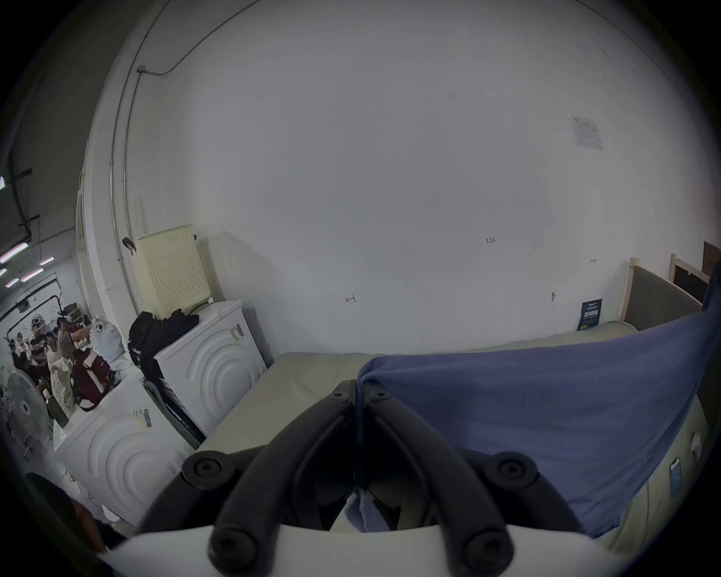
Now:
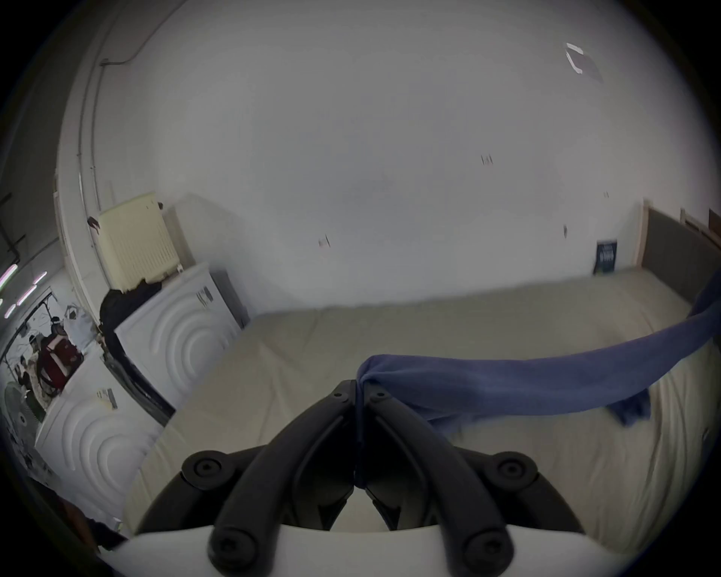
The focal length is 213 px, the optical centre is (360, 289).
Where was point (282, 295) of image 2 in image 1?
[307, 338]
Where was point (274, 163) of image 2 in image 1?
[314, 227]
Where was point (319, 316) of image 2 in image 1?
[344, 363]
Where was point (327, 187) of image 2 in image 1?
[360, 256]
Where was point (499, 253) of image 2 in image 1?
[496, 319]
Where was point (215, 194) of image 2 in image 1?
[253, 240]
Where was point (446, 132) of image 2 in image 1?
[464, 219]
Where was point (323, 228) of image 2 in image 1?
[352, 289]
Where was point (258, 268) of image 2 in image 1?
[287, 312]
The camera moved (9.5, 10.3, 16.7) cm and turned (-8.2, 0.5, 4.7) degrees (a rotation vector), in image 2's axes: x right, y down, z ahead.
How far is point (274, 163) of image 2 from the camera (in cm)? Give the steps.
Same point in image 1: (314, 227)
Lens distortion: too large to triangulate
Depth ~ 69.6 cm
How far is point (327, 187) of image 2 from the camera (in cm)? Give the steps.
Same point in image 1: (360, 256)
Lens distortion: too large to triangulate
Depth ~ 71.7 cm
